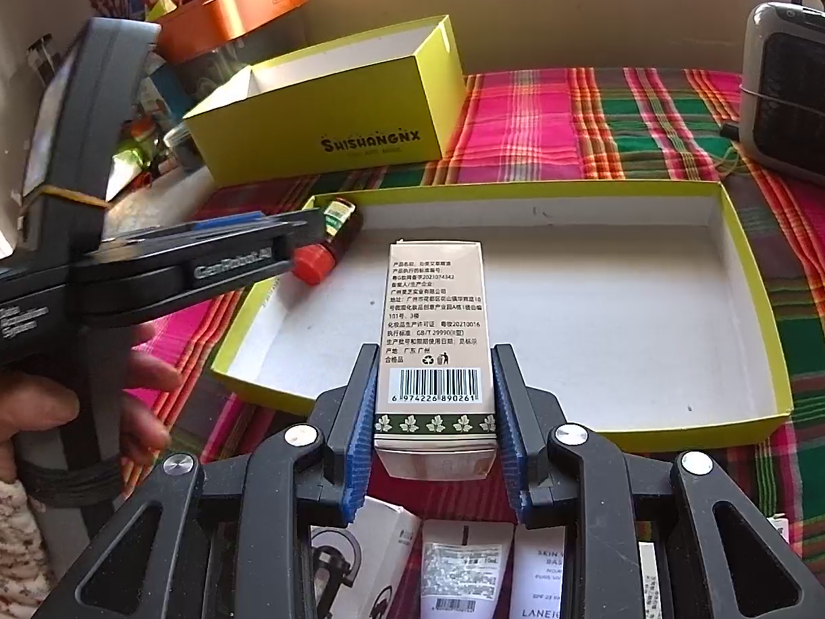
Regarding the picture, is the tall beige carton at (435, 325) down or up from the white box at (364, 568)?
Up
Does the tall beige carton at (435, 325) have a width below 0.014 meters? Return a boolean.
False
